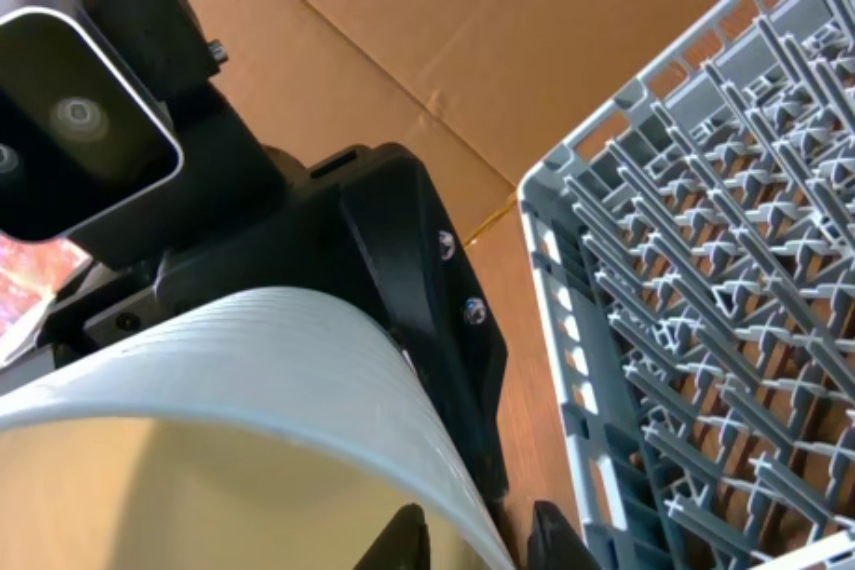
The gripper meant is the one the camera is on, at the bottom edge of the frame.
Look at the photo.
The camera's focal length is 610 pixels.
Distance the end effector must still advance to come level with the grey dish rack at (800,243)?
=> 36.8 centimeters.
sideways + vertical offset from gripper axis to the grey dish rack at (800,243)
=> 24.5 centimeters to the right / 5.5 centimeters down.
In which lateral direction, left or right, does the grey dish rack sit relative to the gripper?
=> Right.
